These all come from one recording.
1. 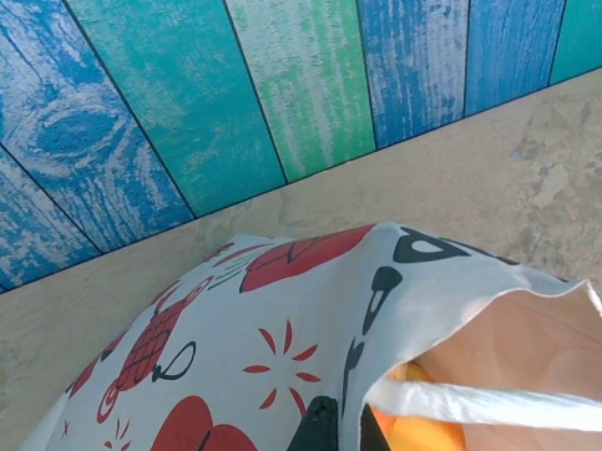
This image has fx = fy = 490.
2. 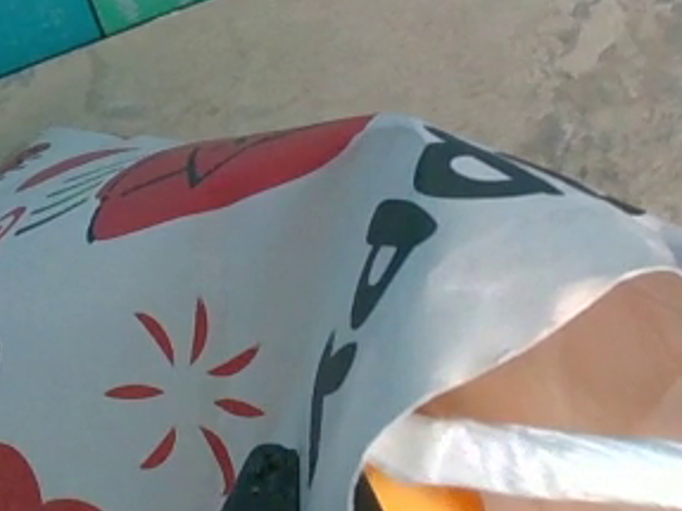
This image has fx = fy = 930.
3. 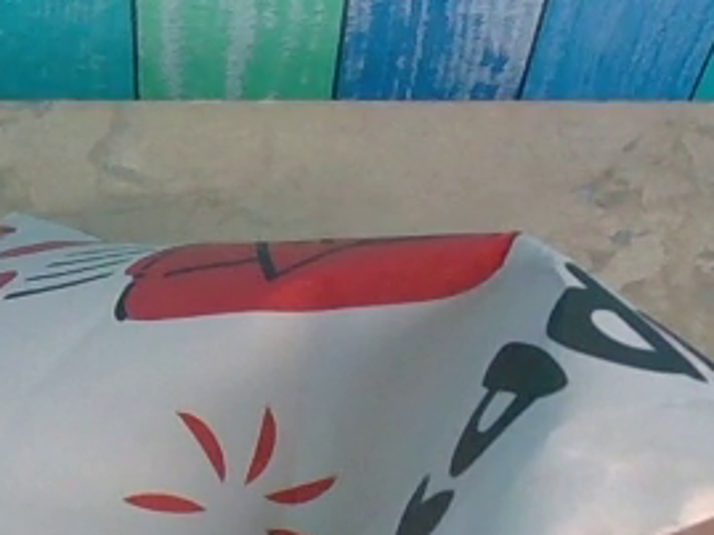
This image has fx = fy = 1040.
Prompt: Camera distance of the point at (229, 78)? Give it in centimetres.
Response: 49

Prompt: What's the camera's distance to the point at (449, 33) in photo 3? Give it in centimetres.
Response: 49

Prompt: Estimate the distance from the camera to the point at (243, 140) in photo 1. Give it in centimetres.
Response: 43

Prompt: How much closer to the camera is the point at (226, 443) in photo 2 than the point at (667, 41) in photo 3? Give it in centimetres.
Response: 39

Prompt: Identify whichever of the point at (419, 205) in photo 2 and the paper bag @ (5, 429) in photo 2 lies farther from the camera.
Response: paper bag @ (5, 429) in photo 2

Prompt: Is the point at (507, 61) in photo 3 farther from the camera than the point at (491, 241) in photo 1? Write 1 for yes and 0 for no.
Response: 1

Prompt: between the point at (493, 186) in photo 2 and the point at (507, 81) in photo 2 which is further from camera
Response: point at (507, 81) in photo 2

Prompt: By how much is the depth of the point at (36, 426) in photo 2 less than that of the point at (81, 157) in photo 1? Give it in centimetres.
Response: 26

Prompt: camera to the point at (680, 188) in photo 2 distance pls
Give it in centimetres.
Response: 38

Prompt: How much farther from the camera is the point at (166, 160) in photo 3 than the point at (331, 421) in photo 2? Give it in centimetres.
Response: 36

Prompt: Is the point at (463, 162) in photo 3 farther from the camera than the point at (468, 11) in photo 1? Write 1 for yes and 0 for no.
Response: 1

